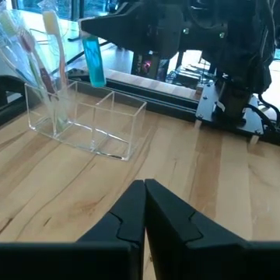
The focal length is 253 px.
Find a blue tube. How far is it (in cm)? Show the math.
Pixel: (93, 60)
Endpoints: (89, 34), (99, 87)
Size in pixels = sqrt((99 - 89)^2 + (87 - 34)^2) = 54 px
Actual size ≈ 7.0 cm
Depth = focal length * actual size / size in pixels = 253 * 7.0 / 54 = 32.8 cm
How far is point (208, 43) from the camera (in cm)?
36.4
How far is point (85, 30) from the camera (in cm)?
32.1
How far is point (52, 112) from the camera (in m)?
0.402
